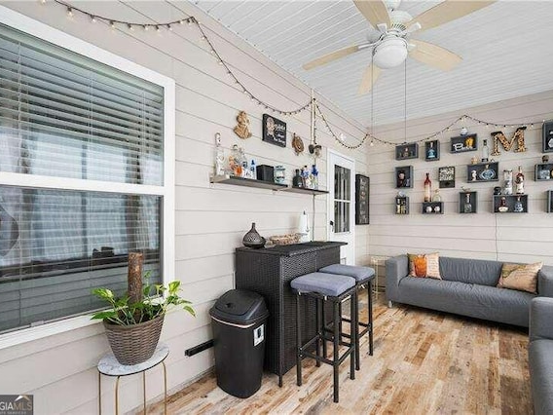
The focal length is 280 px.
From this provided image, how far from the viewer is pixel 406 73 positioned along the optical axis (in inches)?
123

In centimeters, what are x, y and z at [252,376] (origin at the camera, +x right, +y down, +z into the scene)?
(-17, 120, 198)

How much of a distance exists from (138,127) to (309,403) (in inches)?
86.8

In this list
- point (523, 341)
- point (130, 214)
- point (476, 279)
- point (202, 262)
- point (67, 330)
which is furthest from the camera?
point (476, 279)

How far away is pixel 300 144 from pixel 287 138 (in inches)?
7.9

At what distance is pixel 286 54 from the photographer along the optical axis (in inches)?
110

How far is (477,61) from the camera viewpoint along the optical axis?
9.40 ft

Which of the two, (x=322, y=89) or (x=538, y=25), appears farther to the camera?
(x=322, y=89)

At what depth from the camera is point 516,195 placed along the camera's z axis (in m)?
3.59

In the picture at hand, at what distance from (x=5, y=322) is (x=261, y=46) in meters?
2.73

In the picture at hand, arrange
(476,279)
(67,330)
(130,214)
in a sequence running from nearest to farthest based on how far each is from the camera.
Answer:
(67,330) < (130,214) < (476,279)

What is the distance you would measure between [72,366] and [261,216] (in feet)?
5.68

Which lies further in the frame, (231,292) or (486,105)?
(486,105)

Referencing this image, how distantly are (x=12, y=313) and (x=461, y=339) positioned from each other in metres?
3.66

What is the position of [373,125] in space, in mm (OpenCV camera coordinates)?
(1717, -1451, 4833)

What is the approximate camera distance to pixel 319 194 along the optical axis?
3.62 metres

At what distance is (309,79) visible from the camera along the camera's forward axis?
3.29 meters

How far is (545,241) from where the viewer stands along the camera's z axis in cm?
347

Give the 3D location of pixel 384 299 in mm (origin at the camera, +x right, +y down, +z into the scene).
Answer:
(1648, 1402, 4175)

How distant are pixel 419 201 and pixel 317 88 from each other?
2.44m

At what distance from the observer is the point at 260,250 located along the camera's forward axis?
232 cm

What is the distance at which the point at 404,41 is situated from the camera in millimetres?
1986
